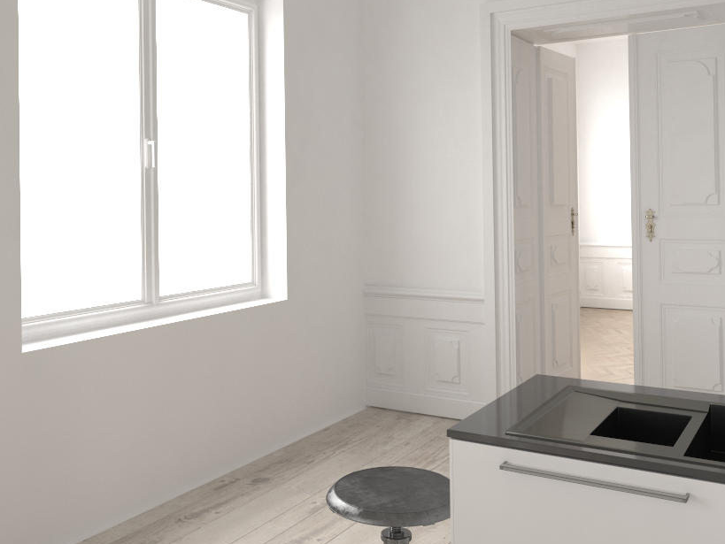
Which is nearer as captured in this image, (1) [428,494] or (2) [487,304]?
(1) [428,494]

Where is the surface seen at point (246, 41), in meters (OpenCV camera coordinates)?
(-0.68, -1.35, 4.45)

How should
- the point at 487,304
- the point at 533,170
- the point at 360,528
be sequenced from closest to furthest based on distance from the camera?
the point at 360,528 < the point at 487,304 < the point at 533,170

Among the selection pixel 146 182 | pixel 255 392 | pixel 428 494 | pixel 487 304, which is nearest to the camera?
pixel 428 494

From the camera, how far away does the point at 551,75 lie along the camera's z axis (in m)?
5.34

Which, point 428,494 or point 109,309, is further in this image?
point 109,309

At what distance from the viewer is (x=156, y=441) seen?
3737mm

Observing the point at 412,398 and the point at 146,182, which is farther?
the point at 412,398

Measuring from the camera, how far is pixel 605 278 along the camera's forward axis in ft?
31.7

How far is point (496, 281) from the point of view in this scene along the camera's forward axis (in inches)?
190

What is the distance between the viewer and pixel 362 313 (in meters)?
5.31

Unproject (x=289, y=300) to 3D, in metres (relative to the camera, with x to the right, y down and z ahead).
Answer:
(-0.42, 0.16, 4.59)

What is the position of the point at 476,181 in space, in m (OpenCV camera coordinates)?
(0.71, -0.56, 4.85)

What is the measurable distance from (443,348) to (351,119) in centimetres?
159

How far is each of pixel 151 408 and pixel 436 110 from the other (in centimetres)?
254

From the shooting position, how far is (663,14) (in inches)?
172

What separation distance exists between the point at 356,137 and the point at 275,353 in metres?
1.57

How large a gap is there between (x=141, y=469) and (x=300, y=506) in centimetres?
75

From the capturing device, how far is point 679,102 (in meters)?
4.72

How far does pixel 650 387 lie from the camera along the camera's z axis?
2188 millimetres

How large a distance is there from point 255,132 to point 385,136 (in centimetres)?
102

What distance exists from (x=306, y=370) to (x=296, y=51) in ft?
6.25

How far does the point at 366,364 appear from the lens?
5.38 metres
